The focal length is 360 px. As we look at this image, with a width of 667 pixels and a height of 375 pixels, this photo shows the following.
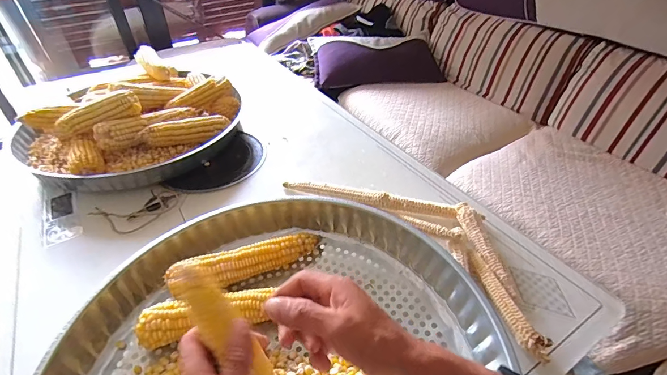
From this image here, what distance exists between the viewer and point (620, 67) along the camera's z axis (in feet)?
3.504

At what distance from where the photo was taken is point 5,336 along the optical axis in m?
0.470

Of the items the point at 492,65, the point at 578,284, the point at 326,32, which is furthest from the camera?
the point at 326,32

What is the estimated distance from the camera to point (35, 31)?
69.11 inches

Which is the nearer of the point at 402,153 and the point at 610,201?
the point at 402,153

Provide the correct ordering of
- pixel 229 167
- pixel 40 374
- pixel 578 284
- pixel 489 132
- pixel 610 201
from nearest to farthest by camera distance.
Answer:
1. pixel 40 374
2. pixel 578 284
3. pixel 229 167
4. pixel 610 201
5. pixel 489 132

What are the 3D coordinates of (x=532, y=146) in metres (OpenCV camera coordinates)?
(0.649, -0.132, 1.161)

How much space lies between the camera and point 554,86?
1.228m

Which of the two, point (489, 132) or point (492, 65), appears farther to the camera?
point (492, 65)

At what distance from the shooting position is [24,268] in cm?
55.0

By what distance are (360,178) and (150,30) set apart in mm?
1799

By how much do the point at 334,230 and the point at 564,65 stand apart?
1092mm

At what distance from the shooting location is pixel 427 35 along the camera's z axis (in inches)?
63.92

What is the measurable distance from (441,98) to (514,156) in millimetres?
401

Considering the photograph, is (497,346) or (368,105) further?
(368,105)

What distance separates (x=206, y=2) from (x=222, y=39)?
267 millimetres

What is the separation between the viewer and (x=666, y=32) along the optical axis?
3.372 ft

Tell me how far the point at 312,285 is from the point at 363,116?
1148 mm

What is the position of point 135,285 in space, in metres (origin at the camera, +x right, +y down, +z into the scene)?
(-0.271, 0.134, 0.487)

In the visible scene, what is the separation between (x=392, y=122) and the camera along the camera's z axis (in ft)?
4.396

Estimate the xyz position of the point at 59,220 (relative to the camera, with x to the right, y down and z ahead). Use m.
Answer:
(-0.484, 0.059, 0.629)

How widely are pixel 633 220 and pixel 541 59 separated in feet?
2.074

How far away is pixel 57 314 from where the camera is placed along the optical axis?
19.90 inches
